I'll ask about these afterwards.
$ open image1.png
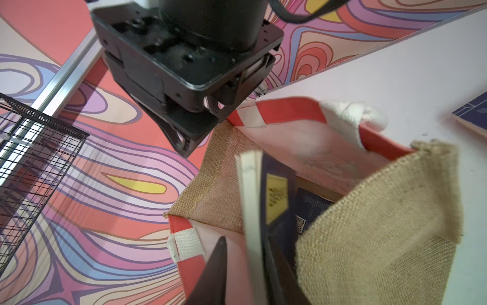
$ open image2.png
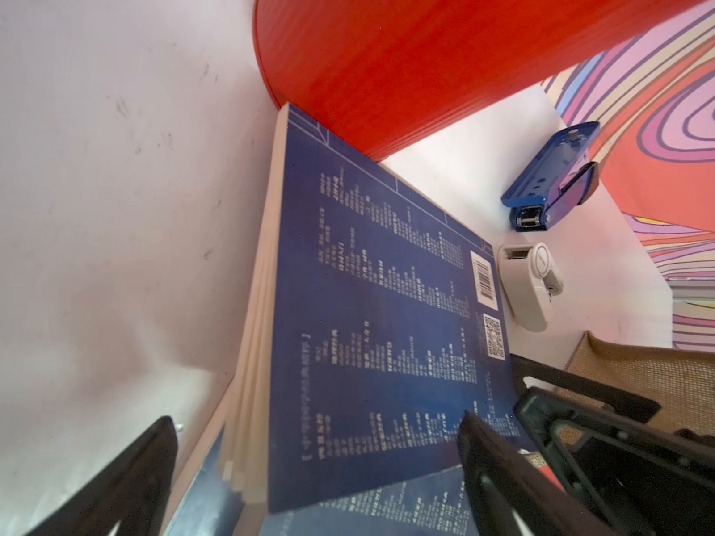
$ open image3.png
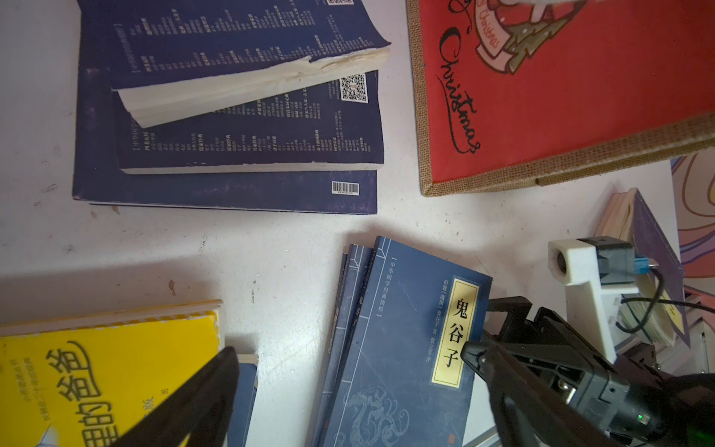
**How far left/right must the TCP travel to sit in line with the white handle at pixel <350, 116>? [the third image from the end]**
That's 7 centimeters to the right.

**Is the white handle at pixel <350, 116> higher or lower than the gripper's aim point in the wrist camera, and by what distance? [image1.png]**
A correction of 6 centimeters up.

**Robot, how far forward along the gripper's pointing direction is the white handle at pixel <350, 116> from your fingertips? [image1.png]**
Approx. 4 centimeters.

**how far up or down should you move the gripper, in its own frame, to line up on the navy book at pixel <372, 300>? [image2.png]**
2 centimeters up relative to the gripper axis.

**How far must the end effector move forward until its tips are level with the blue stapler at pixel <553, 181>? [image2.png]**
Estimated 19 centimeters.

